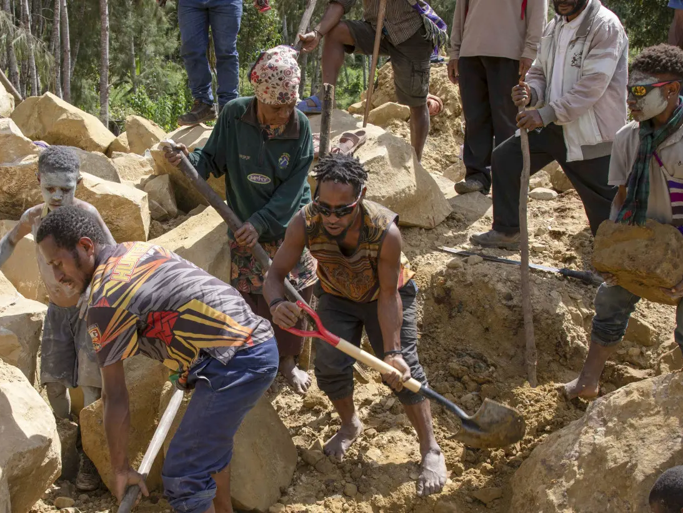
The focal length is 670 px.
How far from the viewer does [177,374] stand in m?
2.89

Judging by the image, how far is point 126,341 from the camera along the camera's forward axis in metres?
2.56

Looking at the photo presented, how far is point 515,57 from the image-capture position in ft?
16.7

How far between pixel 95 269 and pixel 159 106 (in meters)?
15.4

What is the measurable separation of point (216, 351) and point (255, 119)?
1.69 m

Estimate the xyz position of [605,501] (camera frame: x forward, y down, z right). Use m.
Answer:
(2.78, 1.01, 1.09)

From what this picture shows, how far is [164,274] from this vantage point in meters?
2.67

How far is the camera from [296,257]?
335 cm

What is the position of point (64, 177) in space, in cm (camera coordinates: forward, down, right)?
(359, -42, -147)

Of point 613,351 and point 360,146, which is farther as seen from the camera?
point 360,146

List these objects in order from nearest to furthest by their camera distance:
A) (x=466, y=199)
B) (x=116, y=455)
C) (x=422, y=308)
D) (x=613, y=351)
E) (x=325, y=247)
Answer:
(x=116, y=455) < (x=325, y=247) < (x=613, y=351) < (x=422, y=308) < (x=466, y=199)

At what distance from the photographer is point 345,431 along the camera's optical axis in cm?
385

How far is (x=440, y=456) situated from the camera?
11.7 ft

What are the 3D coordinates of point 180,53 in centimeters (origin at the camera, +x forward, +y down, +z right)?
(570, -171, -136)

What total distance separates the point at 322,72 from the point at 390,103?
2345mm

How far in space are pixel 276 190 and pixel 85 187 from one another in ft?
6.05

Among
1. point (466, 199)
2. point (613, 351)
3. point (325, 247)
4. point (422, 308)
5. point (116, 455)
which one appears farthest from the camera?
point (466, 199)

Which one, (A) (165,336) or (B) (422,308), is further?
(B) (422,308)

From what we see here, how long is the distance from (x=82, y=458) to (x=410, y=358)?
1988mm

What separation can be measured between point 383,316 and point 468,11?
10.3 ft

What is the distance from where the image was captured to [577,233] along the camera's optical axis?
5.44 metres

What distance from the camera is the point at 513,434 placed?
11.3 feet
